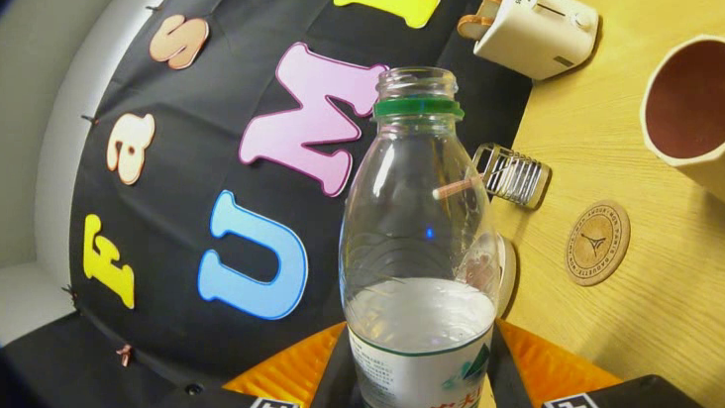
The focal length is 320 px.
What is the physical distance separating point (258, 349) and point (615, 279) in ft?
2.698

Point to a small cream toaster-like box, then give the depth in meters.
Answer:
(536, 25), 0.340 meters

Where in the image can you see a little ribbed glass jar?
(514, 174)

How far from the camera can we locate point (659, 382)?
5.0 cm

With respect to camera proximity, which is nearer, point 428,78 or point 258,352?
point 428,78

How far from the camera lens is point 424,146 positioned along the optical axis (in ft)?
0.337

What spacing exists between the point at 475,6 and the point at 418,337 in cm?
91.5

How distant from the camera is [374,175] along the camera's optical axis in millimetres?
107

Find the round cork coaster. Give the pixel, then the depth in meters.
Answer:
(598, 242), 0.234 meters

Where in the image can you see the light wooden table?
(716, 319)

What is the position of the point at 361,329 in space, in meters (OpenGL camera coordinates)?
(-0.002, -0.051, -0.109)

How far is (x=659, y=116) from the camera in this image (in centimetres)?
11.2

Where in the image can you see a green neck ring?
[420,109]

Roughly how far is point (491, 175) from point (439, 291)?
1.207 ft

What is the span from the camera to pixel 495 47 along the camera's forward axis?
1.419 feet

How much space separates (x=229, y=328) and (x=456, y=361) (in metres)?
0.827

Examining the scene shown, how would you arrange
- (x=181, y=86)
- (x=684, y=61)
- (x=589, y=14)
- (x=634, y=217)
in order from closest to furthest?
(x=684, y=61) < (x=634, y=217) < (x=589, y=14) < (x=181, y=86)

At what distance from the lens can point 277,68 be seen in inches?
28.74

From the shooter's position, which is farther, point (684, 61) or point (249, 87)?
point (249, 87)

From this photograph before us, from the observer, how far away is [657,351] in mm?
121

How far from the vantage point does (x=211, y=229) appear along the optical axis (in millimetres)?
751

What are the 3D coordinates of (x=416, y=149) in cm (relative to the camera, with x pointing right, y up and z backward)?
(1.7, 2.1, -10.3)
